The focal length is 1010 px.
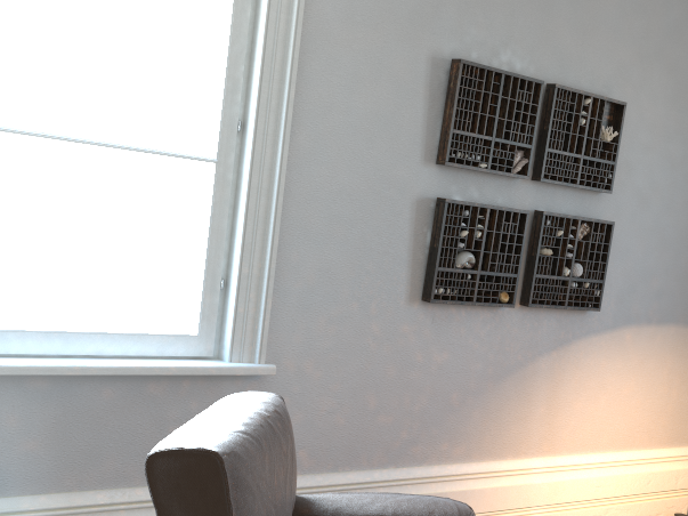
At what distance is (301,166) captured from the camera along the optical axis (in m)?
3.63

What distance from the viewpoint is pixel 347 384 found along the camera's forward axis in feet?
12.6

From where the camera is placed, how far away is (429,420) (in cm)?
409

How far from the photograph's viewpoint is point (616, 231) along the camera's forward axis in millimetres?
4640

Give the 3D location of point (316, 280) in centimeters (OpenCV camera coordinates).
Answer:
(-10, 8, 371)

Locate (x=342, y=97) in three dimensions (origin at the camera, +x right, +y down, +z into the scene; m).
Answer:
(0.00, -0.58, 3.71)

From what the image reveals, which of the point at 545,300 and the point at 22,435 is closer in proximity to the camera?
the point at 22,435

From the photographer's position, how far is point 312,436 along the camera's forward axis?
3.77m

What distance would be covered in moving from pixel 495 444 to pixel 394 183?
4.15 ft

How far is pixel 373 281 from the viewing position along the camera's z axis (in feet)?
12.7

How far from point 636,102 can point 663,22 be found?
417 millimetres

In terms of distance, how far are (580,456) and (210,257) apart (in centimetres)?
213

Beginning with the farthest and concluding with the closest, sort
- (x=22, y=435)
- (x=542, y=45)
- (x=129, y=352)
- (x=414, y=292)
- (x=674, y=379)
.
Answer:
(x=674, y=379) > (x=542, y=45) > (x=414, y=292) > (x=129, y=352) > (x=22, y=435)

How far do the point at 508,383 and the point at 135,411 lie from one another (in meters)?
1.69

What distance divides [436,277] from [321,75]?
2.98 feet

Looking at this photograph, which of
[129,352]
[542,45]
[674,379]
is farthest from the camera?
[674,379]

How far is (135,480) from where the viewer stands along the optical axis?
11.1 feet

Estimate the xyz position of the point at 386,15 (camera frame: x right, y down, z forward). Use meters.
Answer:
(0.16, -0.90, 3.78)

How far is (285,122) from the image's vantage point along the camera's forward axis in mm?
3538

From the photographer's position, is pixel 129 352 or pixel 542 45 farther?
pixel 542 45

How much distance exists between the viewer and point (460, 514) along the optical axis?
9.10 feet

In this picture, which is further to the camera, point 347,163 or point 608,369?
point 608,369

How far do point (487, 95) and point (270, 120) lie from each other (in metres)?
0.98
